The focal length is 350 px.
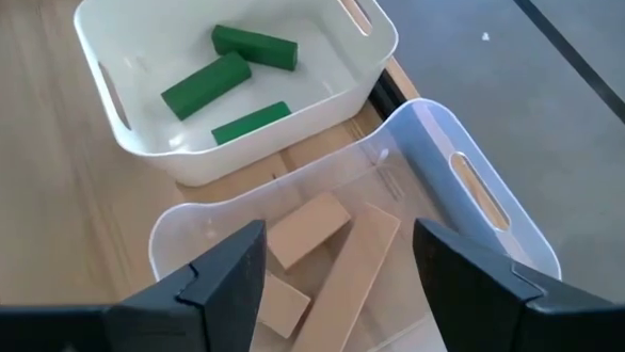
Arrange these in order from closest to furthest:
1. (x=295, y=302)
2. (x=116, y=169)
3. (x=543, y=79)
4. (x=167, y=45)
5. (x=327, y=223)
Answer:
1. (x=295, y=302)
2. (x=327, y=223)
3. (x=116, y=169)
4. (x=167, y=45)
5. (x=543, y=79)

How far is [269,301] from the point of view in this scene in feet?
0.77

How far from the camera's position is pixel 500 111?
4.423 feet

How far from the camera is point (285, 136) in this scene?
27.1 centimetres

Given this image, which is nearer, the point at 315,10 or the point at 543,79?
the point at 315,10

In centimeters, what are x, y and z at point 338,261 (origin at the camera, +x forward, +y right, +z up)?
(24.3, 1.8, -6.0)

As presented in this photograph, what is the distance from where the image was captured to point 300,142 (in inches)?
11.73

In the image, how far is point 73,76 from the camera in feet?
1.01

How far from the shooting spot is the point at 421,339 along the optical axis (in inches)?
9.65

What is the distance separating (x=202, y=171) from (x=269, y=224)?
2.55 inches

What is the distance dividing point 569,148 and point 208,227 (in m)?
1.49

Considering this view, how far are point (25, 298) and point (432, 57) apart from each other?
148.6 centimetres

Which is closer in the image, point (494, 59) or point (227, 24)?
point (227, 24)

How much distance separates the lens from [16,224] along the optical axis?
0.850 ft

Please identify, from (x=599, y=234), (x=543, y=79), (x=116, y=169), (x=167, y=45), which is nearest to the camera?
(x=116, y=169)

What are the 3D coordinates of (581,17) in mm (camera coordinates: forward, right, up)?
(1553, 1218, 717)

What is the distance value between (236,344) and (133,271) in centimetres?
21.2

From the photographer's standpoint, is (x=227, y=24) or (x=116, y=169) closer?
(x=116, y=169)

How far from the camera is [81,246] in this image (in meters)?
0.26

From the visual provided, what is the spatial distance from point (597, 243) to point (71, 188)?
4.926 feet

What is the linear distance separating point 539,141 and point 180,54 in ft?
4.59

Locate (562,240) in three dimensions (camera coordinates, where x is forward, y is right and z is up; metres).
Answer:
(1.181, 0.856, -0.221)

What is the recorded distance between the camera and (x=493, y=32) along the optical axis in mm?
1492
